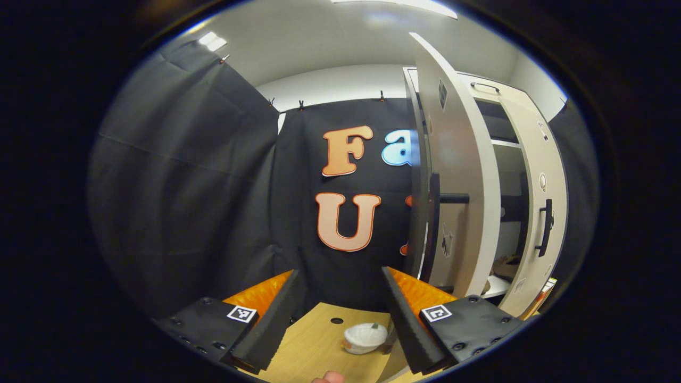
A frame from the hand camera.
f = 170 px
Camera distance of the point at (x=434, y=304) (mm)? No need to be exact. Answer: 73 mm
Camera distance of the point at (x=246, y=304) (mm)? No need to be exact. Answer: 74 mm
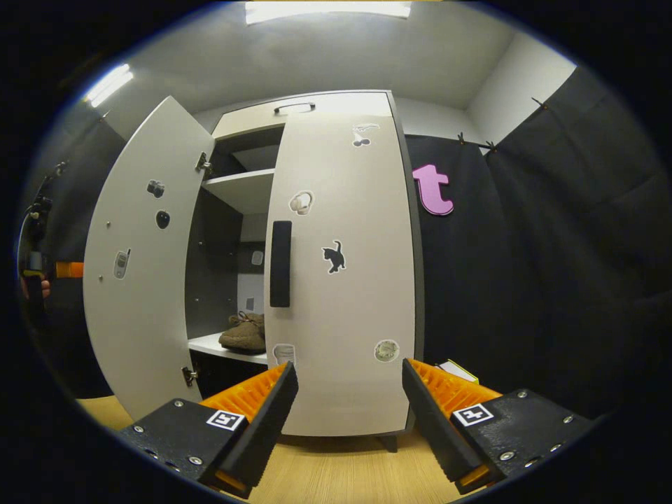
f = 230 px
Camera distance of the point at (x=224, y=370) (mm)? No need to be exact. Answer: 518 mm
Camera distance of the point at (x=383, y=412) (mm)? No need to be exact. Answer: 315 mm
